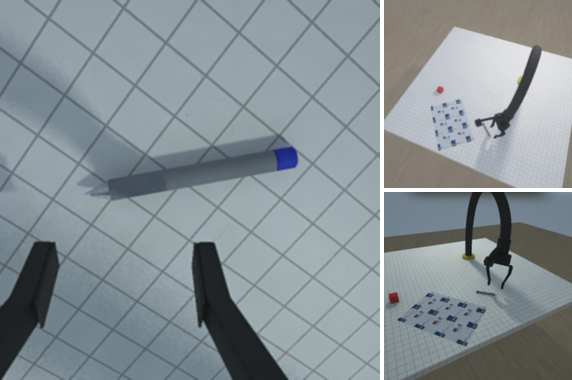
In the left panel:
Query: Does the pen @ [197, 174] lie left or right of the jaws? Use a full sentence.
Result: To line up with the pen @ [197, 174], the gripper must shift right.
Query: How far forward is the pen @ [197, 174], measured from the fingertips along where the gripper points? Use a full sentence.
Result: Along where the gripper points, the separation between its tips and the pen @ [197, 174] is 3.4 centimetres.
